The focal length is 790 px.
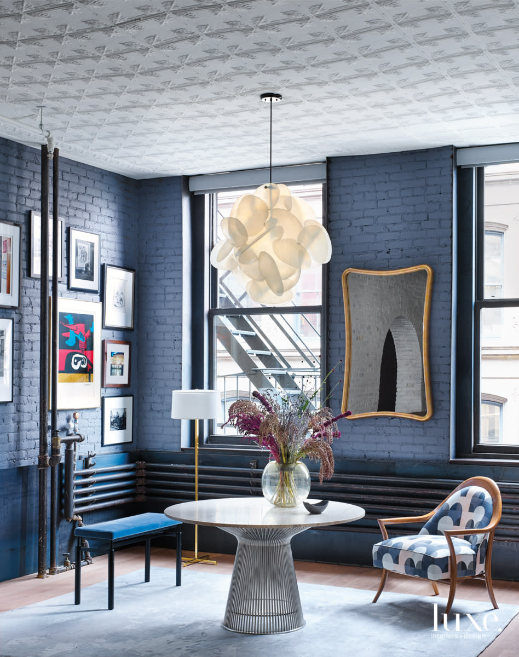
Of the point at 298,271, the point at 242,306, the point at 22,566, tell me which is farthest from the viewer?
the point at 242,306

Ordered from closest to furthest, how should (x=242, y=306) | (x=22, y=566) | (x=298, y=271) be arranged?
(x=298, y=271) → (x=22, y=566) → (x=242, y=306)

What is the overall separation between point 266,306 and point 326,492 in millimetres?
1782

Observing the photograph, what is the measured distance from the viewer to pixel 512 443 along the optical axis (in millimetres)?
6266

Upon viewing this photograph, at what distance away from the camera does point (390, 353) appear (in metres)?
6.49

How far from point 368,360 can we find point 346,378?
23 centimetres

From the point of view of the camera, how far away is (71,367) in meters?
6.63

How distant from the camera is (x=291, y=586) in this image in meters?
4.80

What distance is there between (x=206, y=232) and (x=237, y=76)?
2.79 metres

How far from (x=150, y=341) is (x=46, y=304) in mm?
1452

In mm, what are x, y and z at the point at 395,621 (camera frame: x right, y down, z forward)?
(844, 1815, 4926)

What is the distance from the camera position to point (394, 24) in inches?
163

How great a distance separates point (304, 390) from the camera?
701 cm

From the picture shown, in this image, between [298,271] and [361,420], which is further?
[361,420]

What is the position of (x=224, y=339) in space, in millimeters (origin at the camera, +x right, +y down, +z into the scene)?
(-328, 101, 7484)

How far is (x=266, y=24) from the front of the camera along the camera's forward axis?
4133mm

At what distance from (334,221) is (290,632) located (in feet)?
11.3

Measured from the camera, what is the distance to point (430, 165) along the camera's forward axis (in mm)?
6430

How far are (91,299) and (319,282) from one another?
6.59 feet

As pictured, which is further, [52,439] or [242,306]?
[242,306]

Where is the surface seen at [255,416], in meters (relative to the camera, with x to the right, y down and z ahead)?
(-0.02, 0.56, 5.02)

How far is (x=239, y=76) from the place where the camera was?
486cm
